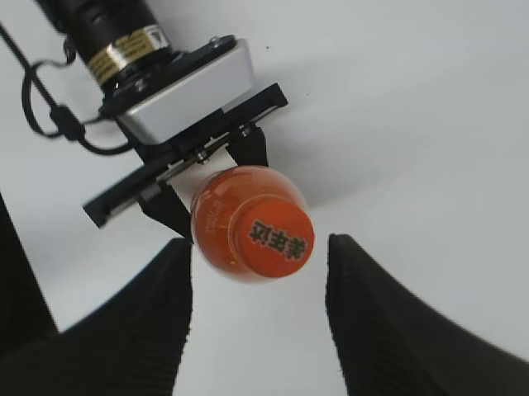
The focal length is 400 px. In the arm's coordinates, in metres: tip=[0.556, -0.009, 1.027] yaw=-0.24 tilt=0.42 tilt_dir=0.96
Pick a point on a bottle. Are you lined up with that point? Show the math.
Bottle: pixel (250, 222)
Where the gripper would land: (250, 250)
Offset right in the image: about 0.001 m
Offset up in the image: about 0.010 m
Image right, in the arm's axes = (cos(yaw), sin(yaw)) = (cos(-0.24), sin(-0.24)) = (0.971, -0.238)
Image up, in the arm's axes = (-sin(yaw), cos(yaw)) = (0.238, 0.971)
Move = offset right * image right + offset up * image up = 0.001 * (0.971, -0.238) + 0.010 * (0.238, 0.971) = (0.003, 0.009) m
Target = tip + move = (0.556, -0.009) + (0.003, 0.009) = (0.559, 0.000) m
Distance to move = sqrt(0.003^2 + 0.009^2) = 0.009 m
Lined up (within 0.02 m)? 0.009 < 0.02, so yes
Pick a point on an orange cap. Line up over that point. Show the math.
Orange cap: pixel (273, 233)
Where the gripper would land: (250, 250)
Offset right in the image: about 0.009 m
Offset up in the image: about 0.006 m
Image right, in the arm's axes = (cos(yaw), sin(yaw)) = (cos(-0.24), sin(-0.24)) = (0.971, -0.238)
Image up, in the arm's axes = (-sin(yaw), cos(yaw)) = (0.238, 0.971)
Move = offset right * image right + offset up * image up = 0.009 * (0.971, -0.238) + 0.006 * (0.238, 0.971) = (0.010, 0.004) m
Target = tip + move = (0.556, -0.009) + (0.010, 0.004) = (0.566, -0.005) m
Distance to move = sqrt(0.010^2 + 0.004^2) = 0.011 m
Already lined up (within 0.02 m)? 0.011 < 0.02, so yes
